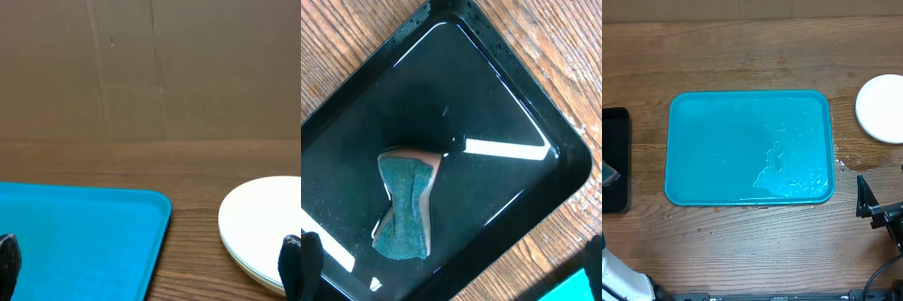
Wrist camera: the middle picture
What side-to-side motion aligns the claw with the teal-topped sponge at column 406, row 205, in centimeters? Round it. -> 4 centimeters to the left
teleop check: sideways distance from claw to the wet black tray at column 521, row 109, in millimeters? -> 60 millimeters to the right
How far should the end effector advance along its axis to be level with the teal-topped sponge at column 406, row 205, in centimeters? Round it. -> 11 centimeters
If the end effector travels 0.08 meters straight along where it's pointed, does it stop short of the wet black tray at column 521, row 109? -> yep
